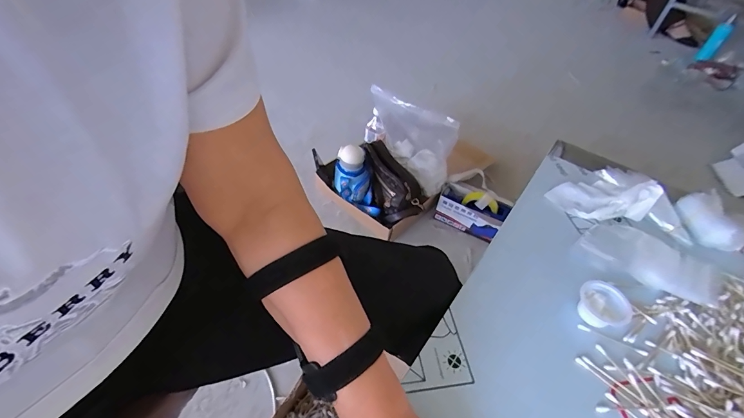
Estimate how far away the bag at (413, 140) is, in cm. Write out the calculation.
Opposite edges: (371, 85), (434, 194)
Real size ≈ 37.4 cm
Size in pixels = √((434 − 371)² + (194 − 85)²) = 126 px
Focal length ≈ 360 px
Depth = focal length × real size ÷ size in pixels = 360 × 37.4 ÷ 126 = 106.9 cm
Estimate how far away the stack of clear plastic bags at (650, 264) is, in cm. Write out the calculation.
Opposite edges: (581, 235), (720, 290)
Real size ≈ 19.4 cm
Size in pixels = √((720 − 581)² + (290 − 235)²) = 149 px
Depth = focal length × real size ÷ size in pixels = 360 × 19.4 ÷ 149 = 46.9 cm
